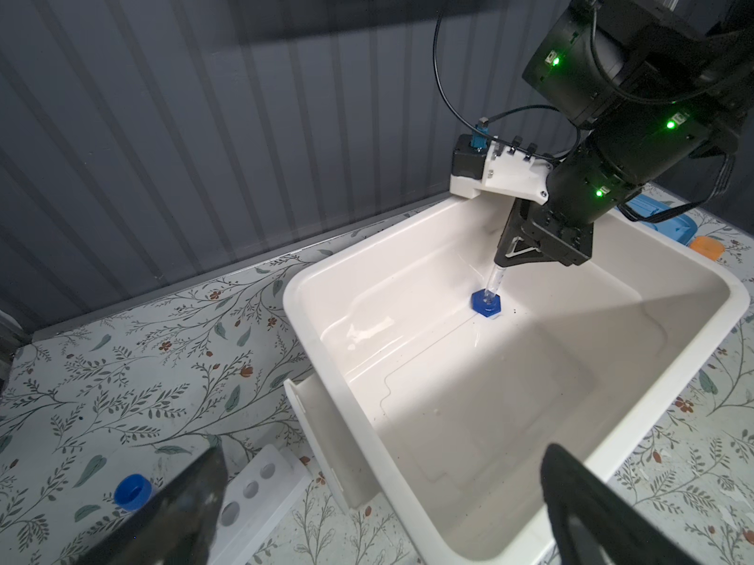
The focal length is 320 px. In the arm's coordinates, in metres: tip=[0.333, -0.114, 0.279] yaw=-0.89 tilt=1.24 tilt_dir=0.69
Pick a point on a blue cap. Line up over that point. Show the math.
Blue cap: at (132, 491)
Spot straight below the gripper: (395, 562)
Error right in the image ≈ -0.146 m
Error up in the image ≈ 0.019 m
Image right, in the arm's axes = (cos(yaw), sin(yaw)) = (cos(-0.89), sin(-0.89)) = (0.629, -0.777)
Image up, in the arm's axes = (-sin(yaw), cos(yaw)) = (0.777, 0.629)
Move = error right * image right + error up * image up = -0.146 * (0.629, -0.777) + 0.019 * (0.777, 0.629) = (-0.077, 0.125) m
Target = tip + move = (0.333, -0.114) + (-0.077, 0.125) = (0.256, 0.011) m
Length of the move = sqrt((-0.077)^2 + 0.125^2) = 0.147 m
Already lined up (within 0.02 m)? 0.147 >= 0.02, so no
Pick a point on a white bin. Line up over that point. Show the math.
White bin: at (302, 293)
Spot straight below the gripper: (395, 562)
Error right in the image ≈ -0.069 m
Error up in the image ≈ 0.153 m
Image right, in the arm's axes = (cos(yaw), sin(yaw)) = (cos(-0.89), sin(-0.89)) = (0.629, -0.777)
Image up, in the arm's axes = (-sin(yaw), cos(yaw)) = (0.777, 0.629)
Move = error right * image right + error up * image up = -0.069 * (0.629, -0.777) + 0.153 * (0.777, 0.629) = (0.075, 0.150) m
Target = tip + move = (0.333, -0.114) + (0.075, 0.150) = (0.408, 0.036) m
Length of the move = sqrt(0.075^2 + 0.150^2) = 0.168 m
Already lined up (within 0.02 m)? 0.168 >= 0.02, so no
